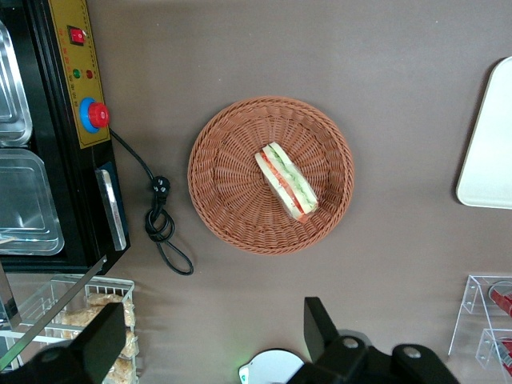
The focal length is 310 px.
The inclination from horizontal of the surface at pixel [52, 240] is 43°.
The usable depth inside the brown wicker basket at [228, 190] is 1.8 inches.
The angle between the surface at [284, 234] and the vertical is 44°.
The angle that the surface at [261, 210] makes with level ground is 3°.
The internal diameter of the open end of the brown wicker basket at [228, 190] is 10.7 inches.
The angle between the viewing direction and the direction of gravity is 19°.
